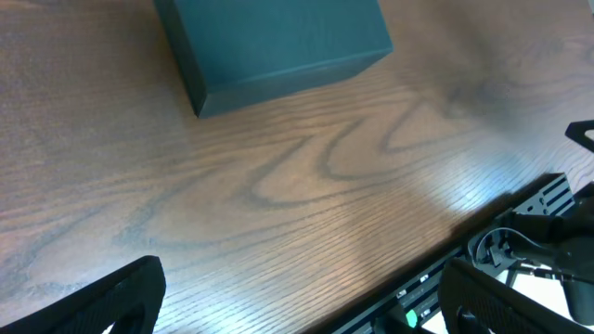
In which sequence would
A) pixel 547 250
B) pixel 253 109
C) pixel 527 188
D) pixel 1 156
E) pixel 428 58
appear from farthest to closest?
pixel 527 188
pixel 428 58
pixel 547 250
pixel 253 109
pixel 1 156

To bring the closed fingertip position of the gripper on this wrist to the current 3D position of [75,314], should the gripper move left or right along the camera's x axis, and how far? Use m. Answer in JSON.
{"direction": "left", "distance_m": 0.044}

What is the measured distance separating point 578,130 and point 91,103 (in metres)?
0.474

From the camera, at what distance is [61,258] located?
24.9 cm

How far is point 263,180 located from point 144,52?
0.565 feet

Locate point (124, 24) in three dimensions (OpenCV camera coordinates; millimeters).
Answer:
(-167, -137, 286)

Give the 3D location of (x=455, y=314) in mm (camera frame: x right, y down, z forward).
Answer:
(45, 42, 86)

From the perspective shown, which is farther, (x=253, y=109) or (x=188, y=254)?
(x=253, y=109)

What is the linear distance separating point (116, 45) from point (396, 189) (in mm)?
354

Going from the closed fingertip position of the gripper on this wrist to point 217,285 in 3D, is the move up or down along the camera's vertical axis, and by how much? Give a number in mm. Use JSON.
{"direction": "down", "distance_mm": 83}

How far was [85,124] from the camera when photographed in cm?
26.6

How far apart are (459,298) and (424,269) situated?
33.9 cm

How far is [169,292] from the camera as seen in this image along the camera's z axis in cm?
27.9

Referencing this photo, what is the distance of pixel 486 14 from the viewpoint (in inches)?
20.52

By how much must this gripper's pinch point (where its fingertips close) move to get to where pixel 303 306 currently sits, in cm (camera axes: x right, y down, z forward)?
(0.6, 12.0, 23.5)

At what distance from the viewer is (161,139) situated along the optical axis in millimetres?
290

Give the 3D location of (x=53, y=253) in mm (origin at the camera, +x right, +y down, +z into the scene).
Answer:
(-204, 72, 247)

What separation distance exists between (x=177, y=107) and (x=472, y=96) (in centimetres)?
44.3

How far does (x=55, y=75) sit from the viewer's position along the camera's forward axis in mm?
260

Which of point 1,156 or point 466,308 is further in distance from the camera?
point 1,156

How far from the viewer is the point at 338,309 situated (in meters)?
0.347

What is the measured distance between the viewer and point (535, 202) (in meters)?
0.472

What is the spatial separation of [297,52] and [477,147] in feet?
1.175

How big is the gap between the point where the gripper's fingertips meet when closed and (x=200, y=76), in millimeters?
187

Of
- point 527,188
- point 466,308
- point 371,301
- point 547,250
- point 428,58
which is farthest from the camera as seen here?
point 527,188

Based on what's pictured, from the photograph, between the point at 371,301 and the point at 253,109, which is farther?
the point at 371,301

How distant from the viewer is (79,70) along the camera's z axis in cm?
26.8
